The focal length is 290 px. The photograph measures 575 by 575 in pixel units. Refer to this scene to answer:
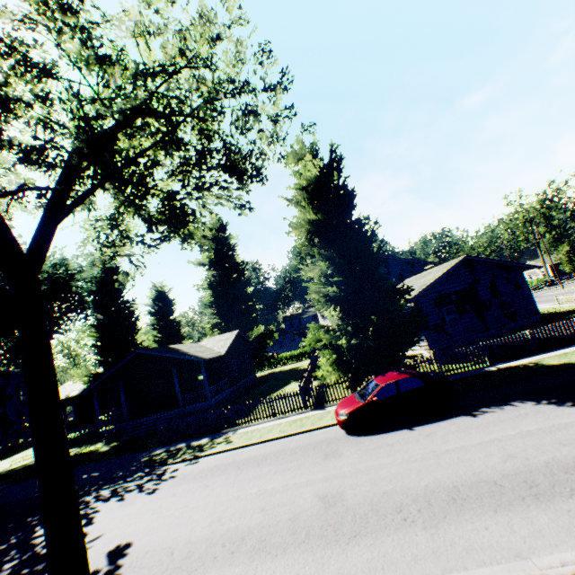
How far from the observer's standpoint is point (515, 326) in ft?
69.5

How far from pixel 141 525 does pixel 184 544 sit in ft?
8.44

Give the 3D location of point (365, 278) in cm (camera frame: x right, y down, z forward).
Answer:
(441, -48, 1633)

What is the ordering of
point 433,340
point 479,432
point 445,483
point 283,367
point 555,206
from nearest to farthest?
point 445,483
point 479,432
point 433,340
point 283,367
point 555,206

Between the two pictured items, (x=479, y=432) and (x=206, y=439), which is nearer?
(x=479, y=432)

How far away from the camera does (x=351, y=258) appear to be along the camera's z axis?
16734 millimetres

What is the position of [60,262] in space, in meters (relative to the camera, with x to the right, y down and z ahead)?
(-22.35, -2.43, 28.33)

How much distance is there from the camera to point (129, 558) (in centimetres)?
749

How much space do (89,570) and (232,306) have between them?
1482 inches

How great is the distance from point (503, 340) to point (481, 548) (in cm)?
1392

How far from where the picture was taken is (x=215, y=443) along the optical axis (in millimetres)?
15062

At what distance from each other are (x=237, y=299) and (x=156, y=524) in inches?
1288

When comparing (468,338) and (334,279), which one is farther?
(468,338)

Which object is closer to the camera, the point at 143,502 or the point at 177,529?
the point at 177,529

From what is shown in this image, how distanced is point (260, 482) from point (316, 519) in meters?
3.29

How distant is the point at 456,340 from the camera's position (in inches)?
782

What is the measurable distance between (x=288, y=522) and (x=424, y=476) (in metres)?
3.68

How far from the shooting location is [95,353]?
105 ft

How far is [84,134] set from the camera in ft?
15.5

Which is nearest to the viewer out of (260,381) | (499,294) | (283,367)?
(499,294)

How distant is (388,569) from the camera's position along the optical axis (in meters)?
5.14

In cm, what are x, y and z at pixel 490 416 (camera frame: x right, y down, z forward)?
(696, 441, 984)

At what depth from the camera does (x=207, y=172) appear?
6.21 meters
